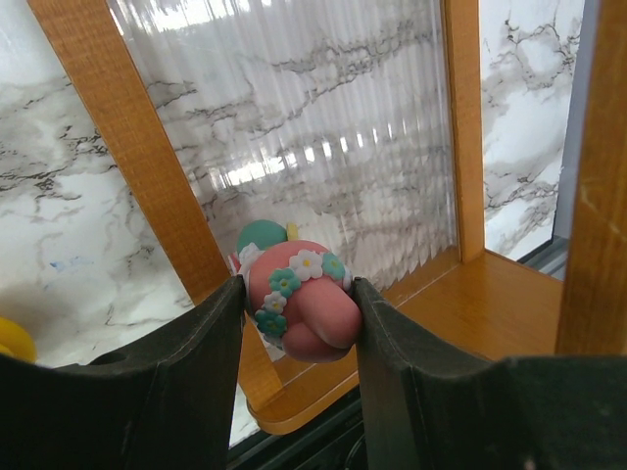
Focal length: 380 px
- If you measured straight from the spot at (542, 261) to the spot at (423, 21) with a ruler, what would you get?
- ~27.8 cm
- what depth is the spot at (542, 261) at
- ~37.6 cm
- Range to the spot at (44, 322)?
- ~16.0 cm
